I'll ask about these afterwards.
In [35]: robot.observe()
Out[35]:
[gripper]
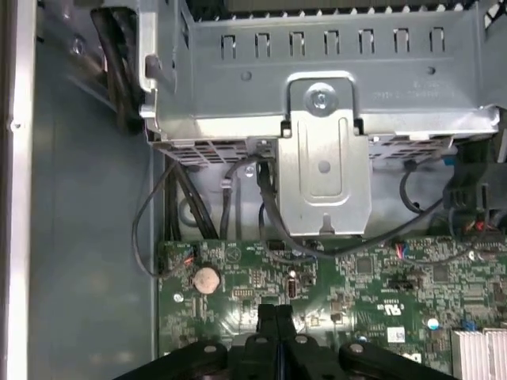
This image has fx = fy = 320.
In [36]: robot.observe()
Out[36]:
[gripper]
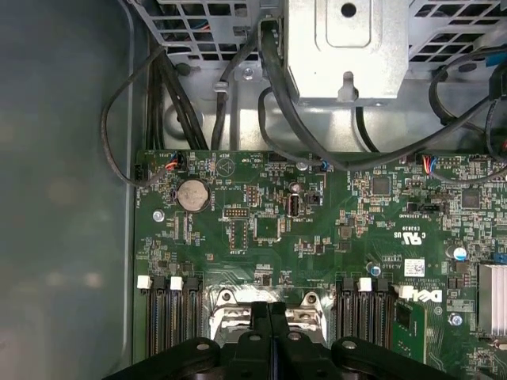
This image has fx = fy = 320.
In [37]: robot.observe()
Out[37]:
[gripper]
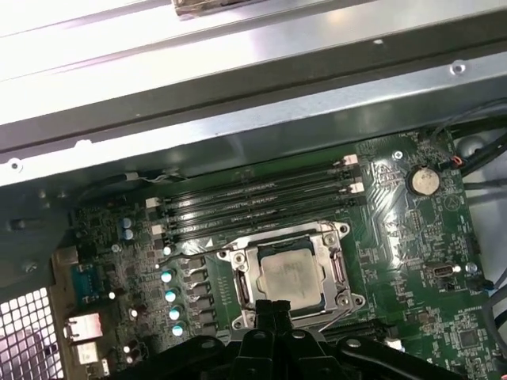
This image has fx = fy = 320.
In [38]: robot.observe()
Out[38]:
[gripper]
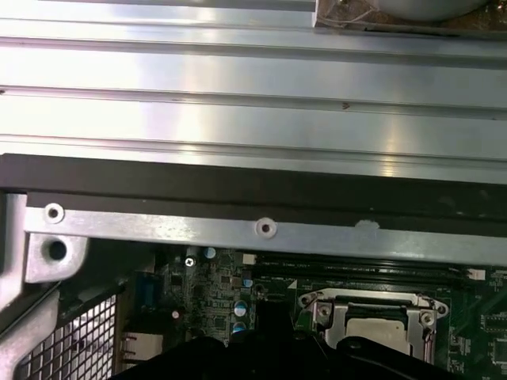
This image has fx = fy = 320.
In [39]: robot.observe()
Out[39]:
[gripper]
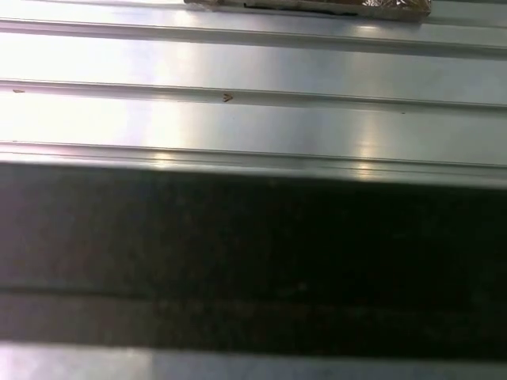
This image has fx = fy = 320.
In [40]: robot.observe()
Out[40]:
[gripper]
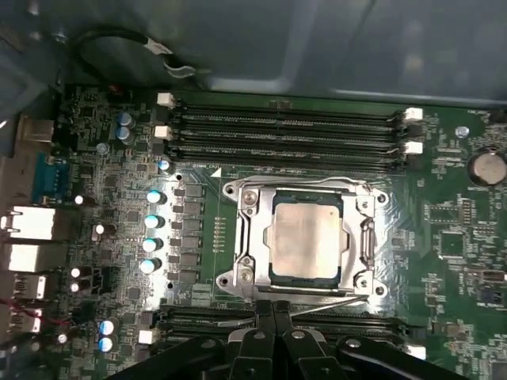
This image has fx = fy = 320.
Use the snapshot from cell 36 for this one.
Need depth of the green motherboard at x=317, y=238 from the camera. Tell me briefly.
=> Roughly 0.205 meters.
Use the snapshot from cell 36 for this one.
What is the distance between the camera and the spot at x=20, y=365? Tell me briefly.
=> Somewhere near 0.115 meters.
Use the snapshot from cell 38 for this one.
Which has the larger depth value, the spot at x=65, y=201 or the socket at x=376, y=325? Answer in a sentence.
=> The socket at x=376, y=325 is further away.
